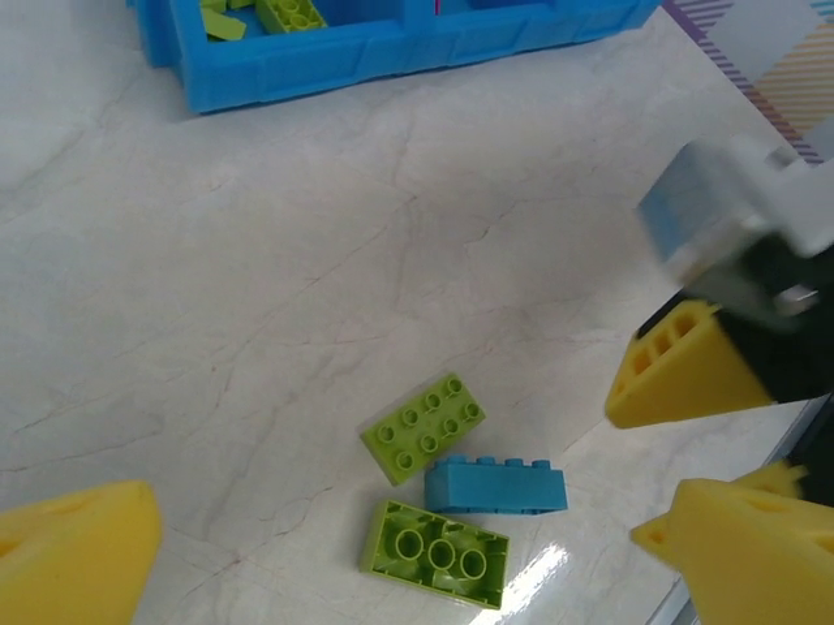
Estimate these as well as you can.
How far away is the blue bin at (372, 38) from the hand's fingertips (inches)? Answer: 11.9 inches
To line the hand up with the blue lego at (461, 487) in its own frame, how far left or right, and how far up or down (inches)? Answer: 0.9 inches right / 4.0 inches down
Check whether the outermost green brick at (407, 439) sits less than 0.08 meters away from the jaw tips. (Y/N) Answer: N
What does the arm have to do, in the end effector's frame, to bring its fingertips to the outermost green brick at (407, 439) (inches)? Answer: 0.1 inches left / 3.9 inches down / 5.4 inches forward
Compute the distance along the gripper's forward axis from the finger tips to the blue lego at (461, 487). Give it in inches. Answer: 4.3 inches
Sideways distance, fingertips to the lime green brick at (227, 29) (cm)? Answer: 11.1 centimeters left
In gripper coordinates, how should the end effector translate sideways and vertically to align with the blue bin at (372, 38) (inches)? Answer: 0.9 inches left / 3.5 inches up
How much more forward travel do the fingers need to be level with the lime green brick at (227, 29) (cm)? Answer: 28.6 centimeters
